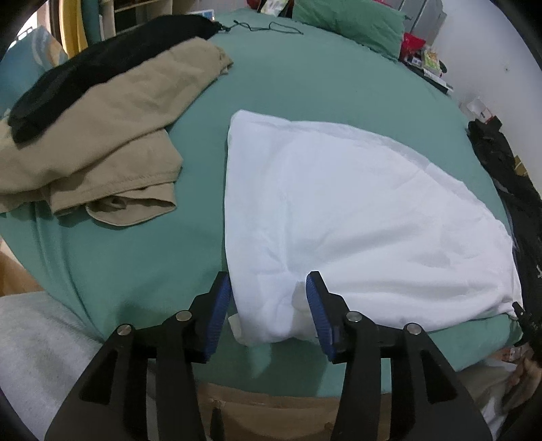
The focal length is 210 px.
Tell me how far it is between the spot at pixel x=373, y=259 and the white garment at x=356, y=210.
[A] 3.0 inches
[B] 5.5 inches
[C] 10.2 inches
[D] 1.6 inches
D
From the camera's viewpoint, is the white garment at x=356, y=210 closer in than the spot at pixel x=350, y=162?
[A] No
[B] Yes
B
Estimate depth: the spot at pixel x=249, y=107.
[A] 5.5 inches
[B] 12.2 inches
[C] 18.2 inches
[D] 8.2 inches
D
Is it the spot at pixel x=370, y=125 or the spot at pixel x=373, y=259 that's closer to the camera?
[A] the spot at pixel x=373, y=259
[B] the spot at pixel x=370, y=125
A
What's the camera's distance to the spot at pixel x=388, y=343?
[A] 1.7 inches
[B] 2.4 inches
B
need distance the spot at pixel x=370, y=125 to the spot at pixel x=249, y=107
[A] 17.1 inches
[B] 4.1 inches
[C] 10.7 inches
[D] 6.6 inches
D
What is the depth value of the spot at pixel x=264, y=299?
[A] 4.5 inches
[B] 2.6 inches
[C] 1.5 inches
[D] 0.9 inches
A
